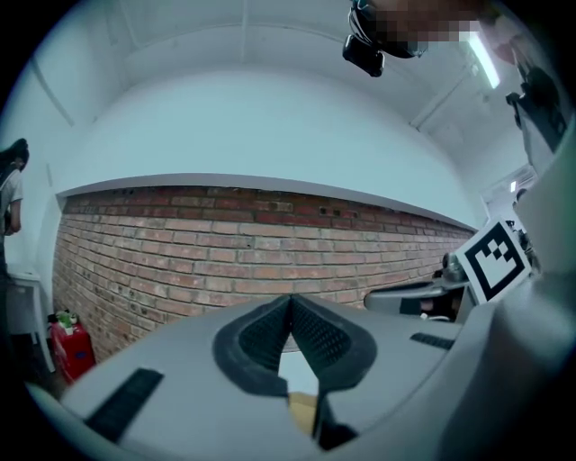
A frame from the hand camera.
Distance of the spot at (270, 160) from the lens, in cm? Roughly 50 centimeters from the viewpoint.
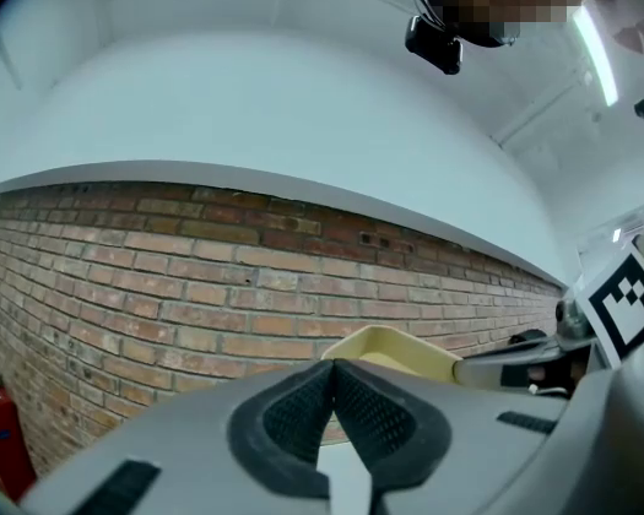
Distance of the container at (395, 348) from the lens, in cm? Roughly 19 centimeters from the viewpoint.
